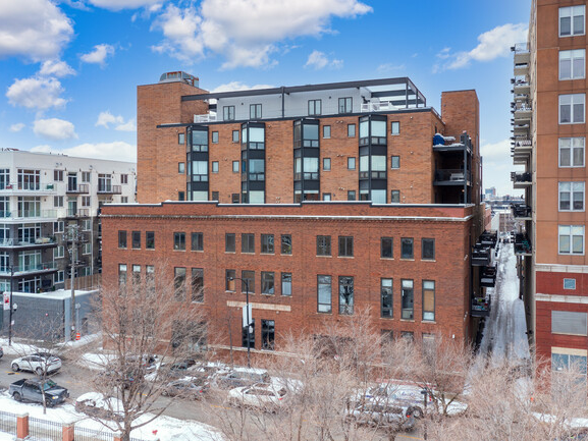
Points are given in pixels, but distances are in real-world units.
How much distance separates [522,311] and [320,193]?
3010cm

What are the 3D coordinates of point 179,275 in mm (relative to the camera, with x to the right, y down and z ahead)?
(-9943, 4790, 43160)

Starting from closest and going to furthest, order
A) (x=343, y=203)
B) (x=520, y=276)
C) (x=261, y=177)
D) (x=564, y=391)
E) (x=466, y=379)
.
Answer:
(x=564, y=391) → (x=466, y=379) → (x=343, y=203) → (x=261, y=177) → (x=520, y=276)

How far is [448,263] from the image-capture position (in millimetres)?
34978

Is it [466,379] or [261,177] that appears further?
[261,177]

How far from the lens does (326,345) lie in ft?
115

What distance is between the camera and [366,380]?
24050 mm

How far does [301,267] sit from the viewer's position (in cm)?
3885

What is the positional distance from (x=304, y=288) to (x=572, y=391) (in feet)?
67.6

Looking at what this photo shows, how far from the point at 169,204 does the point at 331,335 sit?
61.2ft

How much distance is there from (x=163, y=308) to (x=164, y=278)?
10.0 m

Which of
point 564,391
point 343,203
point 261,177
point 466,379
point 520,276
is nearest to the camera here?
point 564,391

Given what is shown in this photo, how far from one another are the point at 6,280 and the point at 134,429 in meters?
31.6

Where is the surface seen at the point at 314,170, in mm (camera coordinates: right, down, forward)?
(1858, -4560, 45331)

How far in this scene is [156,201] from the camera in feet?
168

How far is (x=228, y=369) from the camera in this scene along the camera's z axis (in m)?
34.6

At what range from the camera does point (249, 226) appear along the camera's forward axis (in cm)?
4066

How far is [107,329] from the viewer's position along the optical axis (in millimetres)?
28745

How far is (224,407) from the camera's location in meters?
20.8

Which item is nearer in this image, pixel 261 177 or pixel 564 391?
pixel 564 391

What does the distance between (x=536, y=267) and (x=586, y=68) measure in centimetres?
1336

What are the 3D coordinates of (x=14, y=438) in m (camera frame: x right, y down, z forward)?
(-15.11, 11.80, 26.74)
